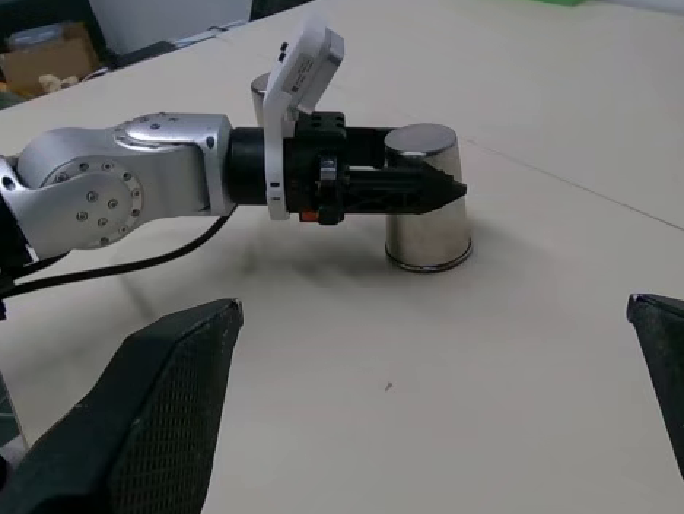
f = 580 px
The photo places the surface at (438, 228) at a depth of 340 mm.
The photo places the surface at (671, 270) at a depth of 327 mm.
The photo places the surface at (397, 342) at a depth of 316 mm.
The photo places the surface at (372, 501) at a depth of 246 mm.
The photo places the surface at (514, 5) at a depth of 742 mm.
The photo places the surface at (403, 463) at a depth of 258 mm.
